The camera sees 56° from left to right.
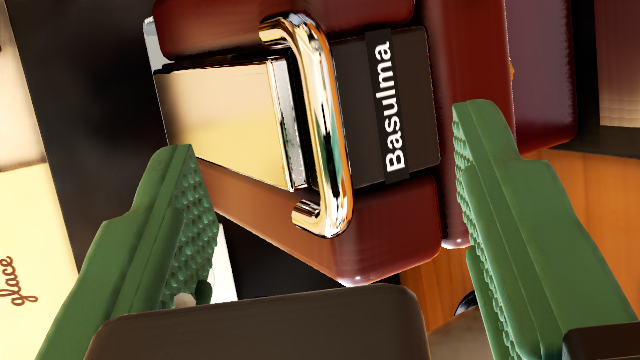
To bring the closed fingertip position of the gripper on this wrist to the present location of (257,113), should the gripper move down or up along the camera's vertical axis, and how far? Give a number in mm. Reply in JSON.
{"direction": "up", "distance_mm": 20}

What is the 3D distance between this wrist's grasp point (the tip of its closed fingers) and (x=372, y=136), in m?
0.044

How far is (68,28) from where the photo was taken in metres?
0.459

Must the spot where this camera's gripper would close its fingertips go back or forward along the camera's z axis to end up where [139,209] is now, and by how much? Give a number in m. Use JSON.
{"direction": "back", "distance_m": 0.027}

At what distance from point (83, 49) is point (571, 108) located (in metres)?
0.351

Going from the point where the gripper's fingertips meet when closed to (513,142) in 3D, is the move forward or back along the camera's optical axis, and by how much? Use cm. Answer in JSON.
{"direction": "back", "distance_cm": 2.9}

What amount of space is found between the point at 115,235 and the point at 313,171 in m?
0.088

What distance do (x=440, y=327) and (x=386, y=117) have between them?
0.300 m

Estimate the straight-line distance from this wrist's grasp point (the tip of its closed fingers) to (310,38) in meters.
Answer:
0.036

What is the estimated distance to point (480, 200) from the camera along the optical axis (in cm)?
11.5

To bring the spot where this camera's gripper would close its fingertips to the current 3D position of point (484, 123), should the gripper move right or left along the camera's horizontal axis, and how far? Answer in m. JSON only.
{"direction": "right", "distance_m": 0.034}

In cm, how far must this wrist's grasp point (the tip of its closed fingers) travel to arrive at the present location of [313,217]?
3.2

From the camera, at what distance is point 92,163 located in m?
0.480

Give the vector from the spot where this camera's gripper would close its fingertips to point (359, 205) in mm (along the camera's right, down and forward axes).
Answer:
(11, 11, 42)

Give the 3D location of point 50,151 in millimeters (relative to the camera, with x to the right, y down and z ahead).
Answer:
(-206, -22, 465)

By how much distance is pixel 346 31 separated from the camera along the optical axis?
19.2 centimetres

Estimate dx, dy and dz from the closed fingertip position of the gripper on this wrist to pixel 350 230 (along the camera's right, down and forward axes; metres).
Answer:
(0.008, 0.020, 0.042)

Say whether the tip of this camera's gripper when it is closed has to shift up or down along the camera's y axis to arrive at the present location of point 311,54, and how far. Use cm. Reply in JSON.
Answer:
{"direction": "up", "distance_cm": 3.1}

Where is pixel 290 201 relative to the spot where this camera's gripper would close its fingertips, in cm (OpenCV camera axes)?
(-1.3, 1.1, 6.8)

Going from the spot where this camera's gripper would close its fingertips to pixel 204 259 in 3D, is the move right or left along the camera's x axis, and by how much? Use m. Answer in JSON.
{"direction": "left", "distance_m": 0.031}
